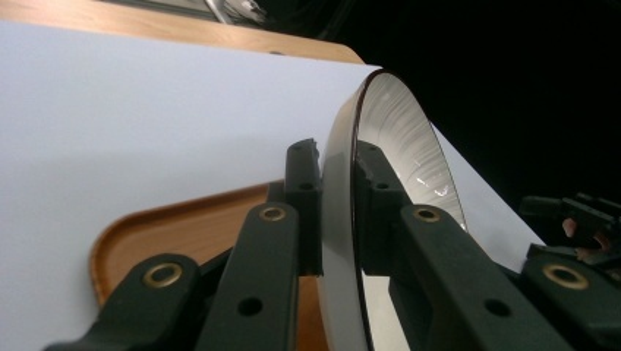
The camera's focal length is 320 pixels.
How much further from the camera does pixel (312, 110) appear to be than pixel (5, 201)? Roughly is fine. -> ~24 centimetres
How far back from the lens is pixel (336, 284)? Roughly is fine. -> ~9 centimetres
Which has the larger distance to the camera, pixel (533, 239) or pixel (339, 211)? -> pixel (533, 239)
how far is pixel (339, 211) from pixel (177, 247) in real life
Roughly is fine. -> ~17 centimetres
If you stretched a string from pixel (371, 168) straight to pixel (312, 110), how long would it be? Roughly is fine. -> ~35 centimetres
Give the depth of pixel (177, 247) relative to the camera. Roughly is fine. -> ~22 centimetres
